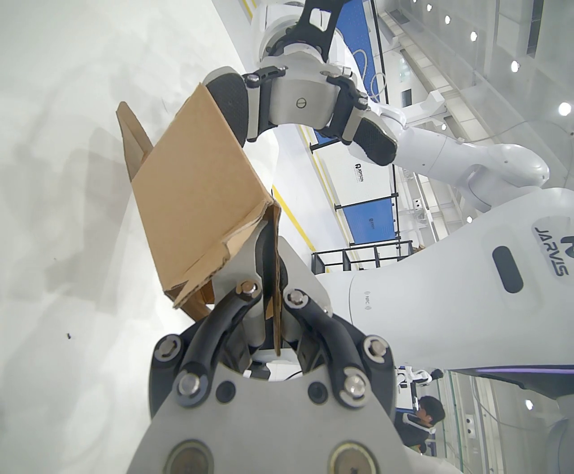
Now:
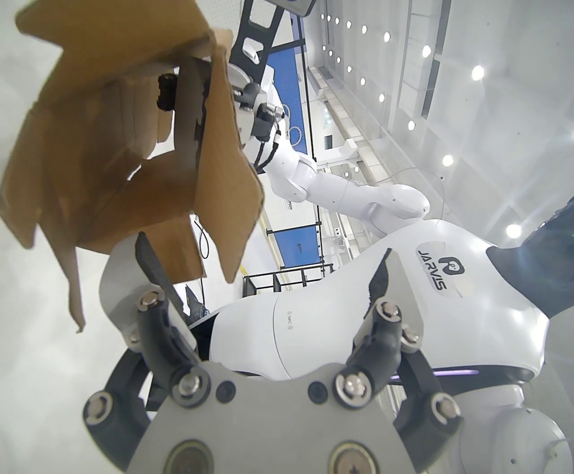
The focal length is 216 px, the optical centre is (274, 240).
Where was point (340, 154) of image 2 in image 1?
[422, 111]
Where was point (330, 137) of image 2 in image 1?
[408, 92]
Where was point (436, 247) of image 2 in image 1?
[558, 224]
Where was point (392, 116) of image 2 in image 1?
[488, 57]
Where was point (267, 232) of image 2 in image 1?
[335, 207]
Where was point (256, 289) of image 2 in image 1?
[325, 265]
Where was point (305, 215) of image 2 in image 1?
[378, 187]
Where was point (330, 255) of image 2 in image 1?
[408, 230]
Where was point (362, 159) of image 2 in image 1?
[451, 114]
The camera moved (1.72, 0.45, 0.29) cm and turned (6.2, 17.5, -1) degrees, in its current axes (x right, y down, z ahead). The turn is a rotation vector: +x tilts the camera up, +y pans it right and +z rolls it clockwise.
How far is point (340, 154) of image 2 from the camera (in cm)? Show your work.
Match in image 1: (422, 111)
Lens distortion: too large to triangulate
Estimated depth ≈ 584.9 cm
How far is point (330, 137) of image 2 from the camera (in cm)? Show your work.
Match in image 1: (408, 92)
Lens distortion: too large to triangulate
Estimated depth ≈ 600.4 cm
